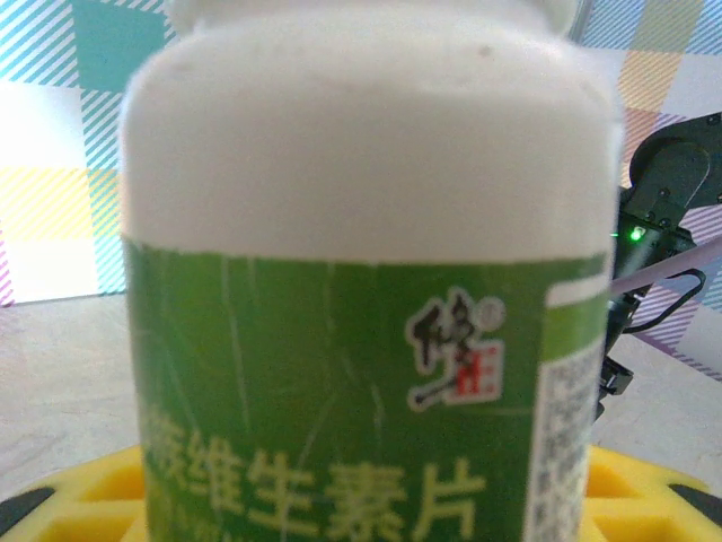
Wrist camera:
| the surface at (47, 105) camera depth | 19 inches |
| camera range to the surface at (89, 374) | 17 inches |
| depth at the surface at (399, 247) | 2 inches |
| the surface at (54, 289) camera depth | 22 inches |
